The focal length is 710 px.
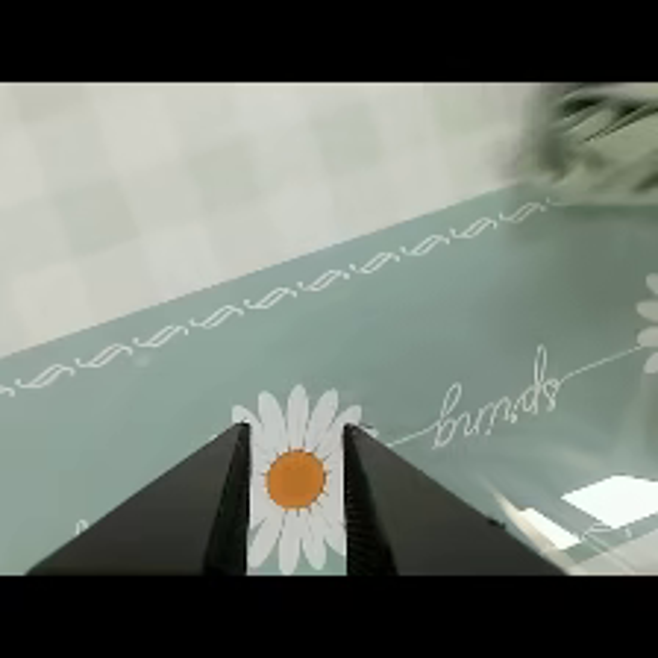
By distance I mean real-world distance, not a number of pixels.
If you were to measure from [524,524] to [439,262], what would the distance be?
190 millimetres

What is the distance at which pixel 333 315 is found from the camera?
1.431 ft

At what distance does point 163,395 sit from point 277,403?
0.07 m

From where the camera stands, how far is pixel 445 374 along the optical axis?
0.46 meters

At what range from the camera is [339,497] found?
44.9 cm

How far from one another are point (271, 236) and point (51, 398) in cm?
15.9

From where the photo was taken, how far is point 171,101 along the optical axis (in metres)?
0.40

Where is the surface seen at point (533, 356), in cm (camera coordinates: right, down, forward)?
(15.1, 1.1, 47.0)

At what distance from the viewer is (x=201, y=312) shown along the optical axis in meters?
0.42

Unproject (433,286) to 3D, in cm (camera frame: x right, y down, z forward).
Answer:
(8.1, -3.4, 44.8)

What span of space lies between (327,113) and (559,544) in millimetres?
330

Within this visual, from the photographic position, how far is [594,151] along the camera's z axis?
1.522ft

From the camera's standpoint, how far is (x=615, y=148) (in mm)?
467

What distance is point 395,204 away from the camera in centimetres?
43.6

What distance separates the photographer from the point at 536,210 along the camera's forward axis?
18.06 inches

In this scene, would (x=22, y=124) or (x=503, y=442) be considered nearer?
(x=22, y=124)

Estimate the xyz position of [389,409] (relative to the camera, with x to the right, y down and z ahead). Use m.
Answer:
(0.053, 0.044, 0.452)

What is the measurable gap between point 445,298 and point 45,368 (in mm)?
246

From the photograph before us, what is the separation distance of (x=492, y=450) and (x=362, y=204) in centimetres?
18.5

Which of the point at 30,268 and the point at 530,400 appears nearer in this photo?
the point at 30,268
